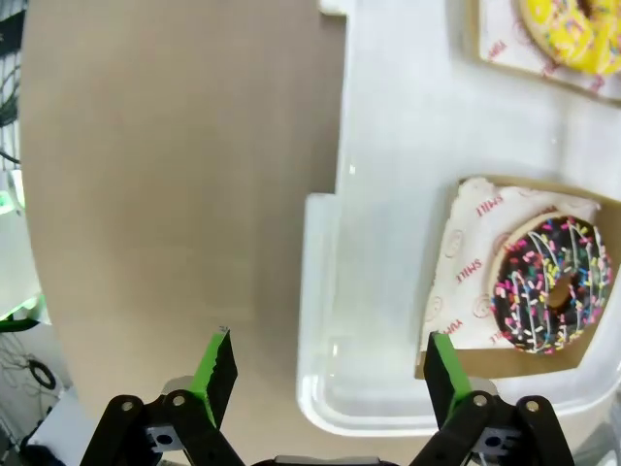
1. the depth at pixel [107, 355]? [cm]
About 26.6 cm
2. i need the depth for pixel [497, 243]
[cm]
About 20.7 cm
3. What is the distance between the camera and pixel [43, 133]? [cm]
About 20.4 cm
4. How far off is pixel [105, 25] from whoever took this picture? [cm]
About 17.8 cm
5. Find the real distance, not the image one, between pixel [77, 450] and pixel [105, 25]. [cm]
About 175.2 cm
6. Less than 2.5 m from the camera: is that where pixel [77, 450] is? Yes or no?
Yes
